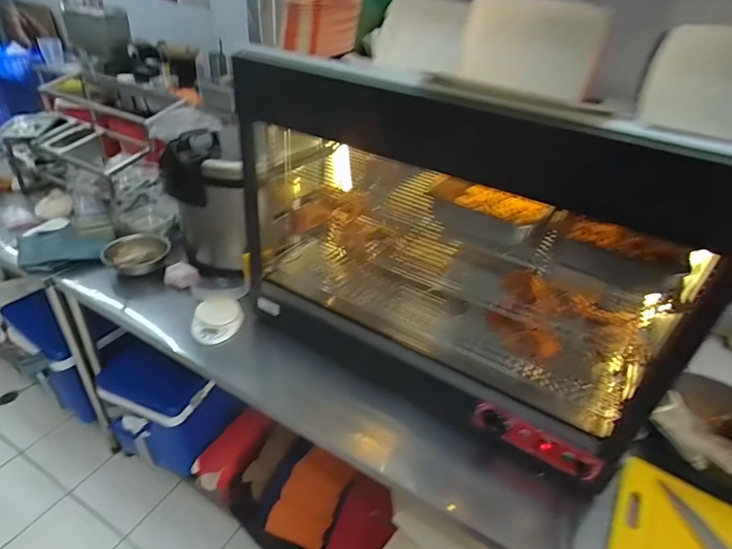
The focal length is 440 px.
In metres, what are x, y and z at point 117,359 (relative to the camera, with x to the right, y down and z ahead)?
(-0.768, 0.265, 1.355)

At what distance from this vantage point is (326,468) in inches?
52.06

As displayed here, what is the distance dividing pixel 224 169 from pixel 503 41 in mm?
758

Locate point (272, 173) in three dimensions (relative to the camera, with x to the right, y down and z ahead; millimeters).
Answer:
(-219, -235, 1022)

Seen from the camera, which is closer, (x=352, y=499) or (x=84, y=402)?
(x=352, y=499)

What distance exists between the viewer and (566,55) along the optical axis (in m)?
0.728

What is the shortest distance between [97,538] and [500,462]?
150.0 centimetres

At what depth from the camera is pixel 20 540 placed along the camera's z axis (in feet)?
5.080

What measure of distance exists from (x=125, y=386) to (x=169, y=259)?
0.422 meters

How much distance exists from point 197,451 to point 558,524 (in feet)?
3.672

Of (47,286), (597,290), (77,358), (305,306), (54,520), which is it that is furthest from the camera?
(54,520)

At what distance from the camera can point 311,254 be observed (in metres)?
1.195

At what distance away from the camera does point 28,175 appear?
5.572 ft

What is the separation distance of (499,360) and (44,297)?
4.357ft

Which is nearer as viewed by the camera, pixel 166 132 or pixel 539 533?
pixel 539 533

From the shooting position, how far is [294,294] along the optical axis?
1077 millimetres

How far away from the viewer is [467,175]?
3.586 feet

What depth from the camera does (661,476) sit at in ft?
2.821

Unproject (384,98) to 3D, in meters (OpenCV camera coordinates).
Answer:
(0.046, -0.434, 1.079)

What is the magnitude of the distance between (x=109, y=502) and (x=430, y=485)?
1329mm

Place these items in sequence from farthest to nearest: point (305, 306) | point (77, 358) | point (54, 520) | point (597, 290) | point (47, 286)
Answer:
point (54, 520) → point (77, 358) → point (47, 286) → point (305, 306) → point (597, 290)

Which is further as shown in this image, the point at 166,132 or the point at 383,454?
the point at 166,132

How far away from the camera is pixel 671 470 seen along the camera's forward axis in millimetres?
860
